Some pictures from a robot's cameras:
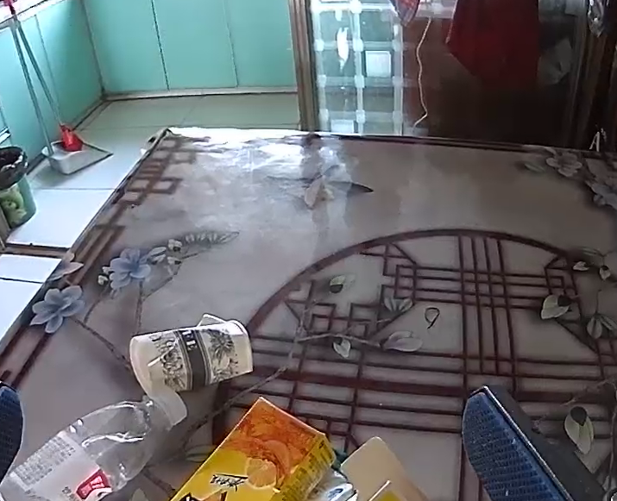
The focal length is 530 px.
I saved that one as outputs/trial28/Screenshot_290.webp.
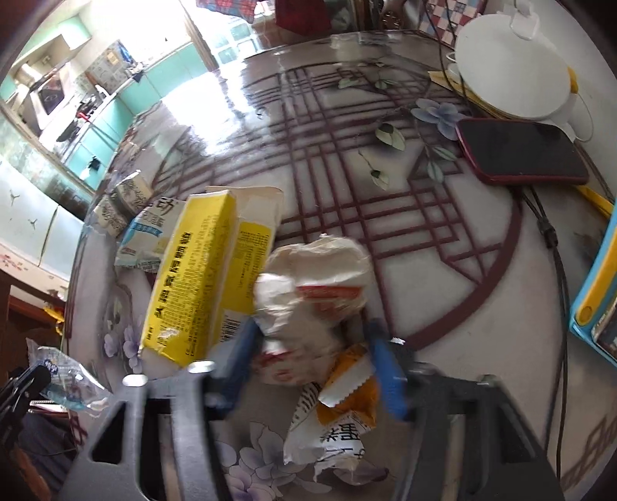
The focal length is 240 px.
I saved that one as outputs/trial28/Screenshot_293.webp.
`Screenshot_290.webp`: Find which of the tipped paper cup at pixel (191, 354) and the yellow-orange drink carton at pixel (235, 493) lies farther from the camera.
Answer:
The tipped paper cup.
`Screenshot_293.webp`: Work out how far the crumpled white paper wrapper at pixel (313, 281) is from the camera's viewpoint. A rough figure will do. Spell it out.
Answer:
One hundred six millimetres.
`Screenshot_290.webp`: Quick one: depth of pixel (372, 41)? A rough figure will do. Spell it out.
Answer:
One thousand one hundred eighty-six millimetres.
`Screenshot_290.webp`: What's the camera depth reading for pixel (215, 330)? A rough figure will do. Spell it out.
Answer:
Four hundred twenty-one millimetres.
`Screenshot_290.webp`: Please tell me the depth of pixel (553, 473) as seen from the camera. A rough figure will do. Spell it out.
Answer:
Eighty-three millimetres.
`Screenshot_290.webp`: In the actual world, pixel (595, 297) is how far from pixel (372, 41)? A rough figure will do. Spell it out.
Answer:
Eight hundred ninety-five millimetres.
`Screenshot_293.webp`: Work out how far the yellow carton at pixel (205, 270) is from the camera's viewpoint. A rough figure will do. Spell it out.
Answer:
One hundred twenty-four millimetres.
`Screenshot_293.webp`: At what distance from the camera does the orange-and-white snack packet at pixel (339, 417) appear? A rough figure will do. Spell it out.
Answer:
One hundred six millimetres.
